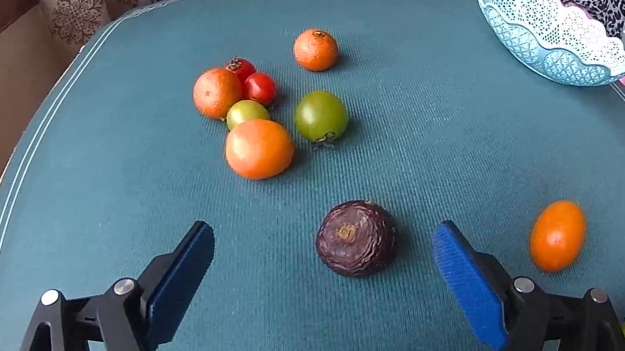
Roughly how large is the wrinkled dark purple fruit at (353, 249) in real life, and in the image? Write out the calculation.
Real size ≈ 3.8 cm
Endpoints: (348, 277), (364, 200)
Apparent size = sqrt((364 - 348)^2 + (277 - 200)^2) = 79 px
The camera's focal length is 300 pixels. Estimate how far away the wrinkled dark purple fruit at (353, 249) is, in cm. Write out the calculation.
Depth = focal length * real size / apparent size = 300 * 3.8 / 79 = 14.4 cm
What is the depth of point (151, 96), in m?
0.25
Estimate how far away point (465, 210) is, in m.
0.16
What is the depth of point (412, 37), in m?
0.30
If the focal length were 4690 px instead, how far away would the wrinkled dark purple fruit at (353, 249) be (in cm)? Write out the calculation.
Depth = focal length * real size / apparent size = 4690 * 3.8 / 79 = 225.6 cm
